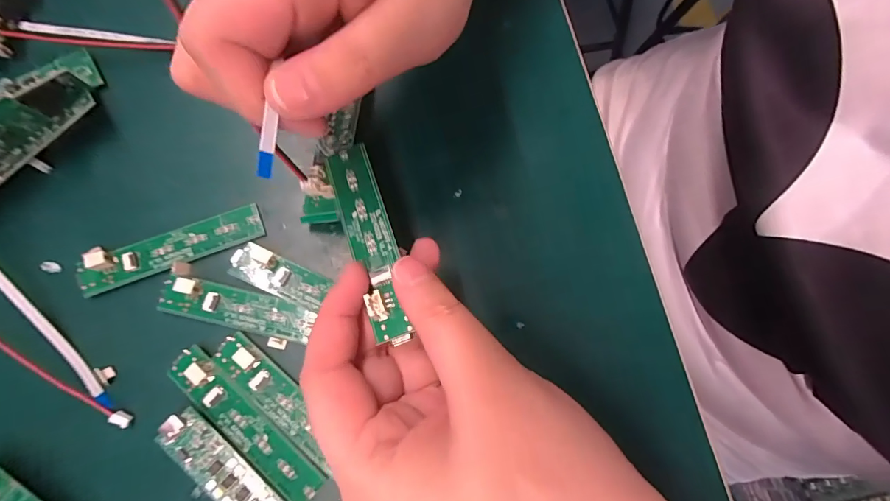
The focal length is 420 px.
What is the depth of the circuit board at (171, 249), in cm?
19.8
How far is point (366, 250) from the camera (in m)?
0.16
